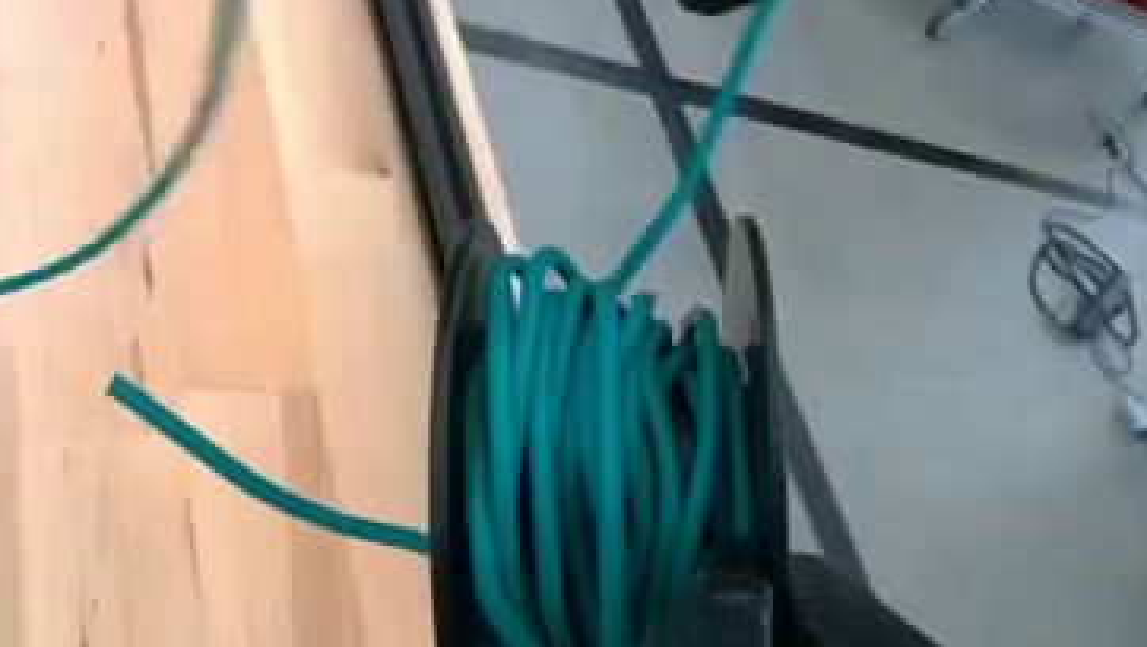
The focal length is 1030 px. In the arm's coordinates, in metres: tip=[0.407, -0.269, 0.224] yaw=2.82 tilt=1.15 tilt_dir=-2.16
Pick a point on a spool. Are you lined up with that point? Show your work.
Spool: pixel (749, 344)
Spot straight below the gripper: below the image
Gap right in the image ≈ -0.007 m
Gap up in the image ≈ 0.026 m
Image right, in the arm's axes = (cos(yaw), sin(yaw)) = (cos(2.82), sin(2.82)) = (-0.949, 0.316)
Image up, in the arm's axes = (-sin(yaw), cos(yaw)) = (-0.316, -0.949)
Move = gap right × image right + gap up × image up = -0.007 × (-0.949, 0.316) + 0.026 × (-0.316, -0.949) = (-0.002, -0.027) m
Goal = tip + move = (0.407, -0.269) + (-0.002, -0.027) = (0.405, -0.296) m
Length of the move = √((-0.002)² + (-0.027)²) = 0.027 m
Lined up (within 0.02 m)? 0.027 ≥ 0.02, so no
